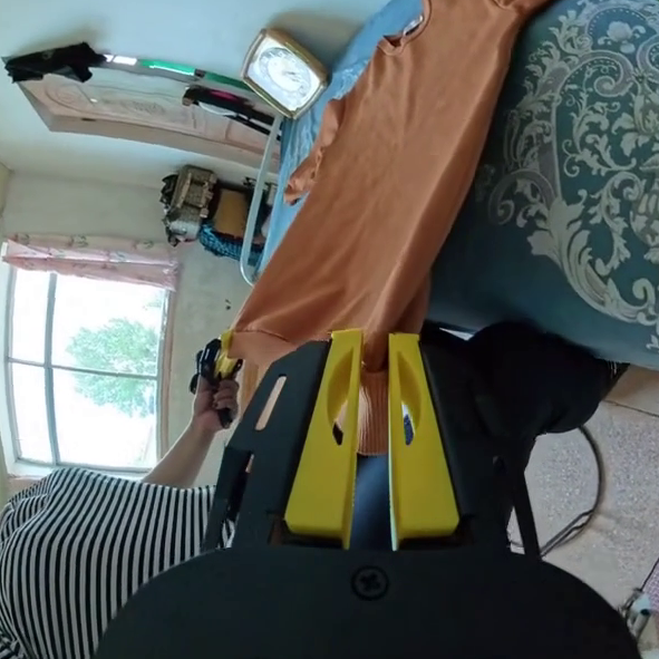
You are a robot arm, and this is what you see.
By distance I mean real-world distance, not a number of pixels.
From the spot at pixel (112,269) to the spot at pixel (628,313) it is 4.6 m.
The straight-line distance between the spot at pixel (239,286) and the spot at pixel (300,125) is 3.0 m.
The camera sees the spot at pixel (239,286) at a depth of 4.2 m.
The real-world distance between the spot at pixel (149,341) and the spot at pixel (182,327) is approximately 0.6 m.
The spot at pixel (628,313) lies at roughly 0.2 m from the camera.
